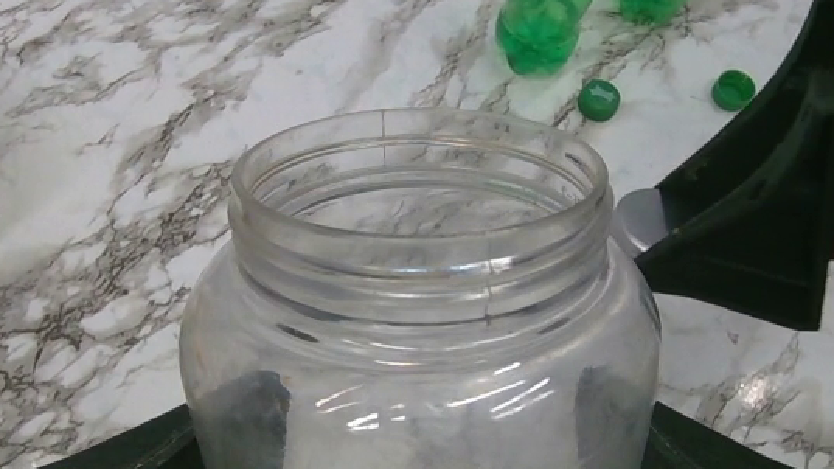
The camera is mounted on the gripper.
the dark green cap @ column 600, row 100 depth: 444 millimetres
the dark green cap @ column 600, row 100 grip opening: 30 millimetres
